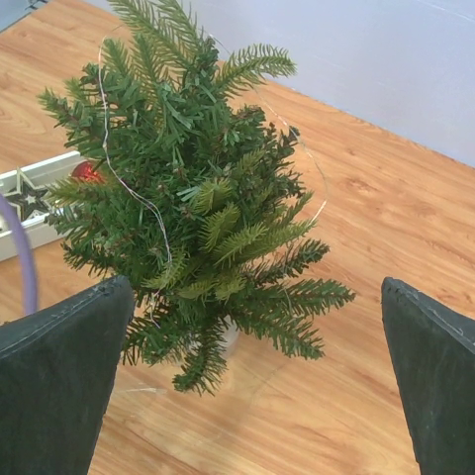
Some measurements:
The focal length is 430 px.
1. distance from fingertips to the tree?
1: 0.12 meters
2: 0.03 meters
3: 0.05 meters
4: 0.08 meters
1: 0.12 meters
